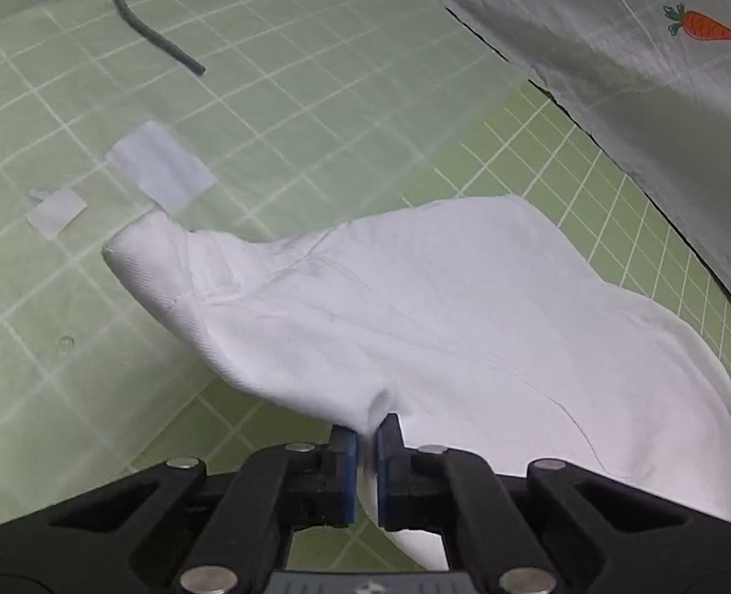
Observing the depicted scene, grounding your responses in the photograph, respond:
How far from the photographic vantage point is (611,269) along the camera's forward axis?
0.430 meters

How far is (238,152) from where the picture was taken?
31.2 cm

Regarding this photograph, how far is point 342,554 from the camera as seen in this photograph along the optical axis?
235 mm

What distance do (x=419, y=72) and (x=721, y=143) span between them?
0.314m

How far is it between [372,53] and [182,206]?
228 millimetres

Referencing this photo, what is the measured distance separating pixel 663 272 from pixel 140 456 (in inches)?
18.67

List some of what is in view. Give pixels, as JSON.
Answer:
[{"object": "white trousers", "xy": [441, 305]}]

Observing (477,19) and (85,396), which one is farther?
(477,19)

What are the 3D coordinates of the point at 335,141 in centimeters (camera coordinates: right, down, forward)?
(-2.0, -10.3, 35.0)

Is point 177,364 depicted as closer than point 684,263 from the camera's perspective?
Yes

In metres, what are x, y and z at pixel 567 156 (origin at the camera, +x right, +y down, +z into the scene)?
(0.191, -0.133, 0.476)

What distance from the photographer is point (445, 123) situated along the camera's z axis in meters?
0.413

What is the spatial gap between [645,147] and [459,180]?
0.260 metres

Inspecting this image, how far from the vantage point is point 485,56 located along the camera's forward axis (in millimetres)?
495

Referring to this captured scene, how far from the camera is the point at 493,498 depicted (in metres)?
0.082

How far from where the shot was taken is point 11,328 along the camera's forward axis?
212mm

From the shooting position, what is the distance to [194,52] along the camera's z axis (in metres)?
0.333

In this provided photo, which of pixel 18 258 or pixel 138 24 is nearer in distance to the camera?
pixel 18 258
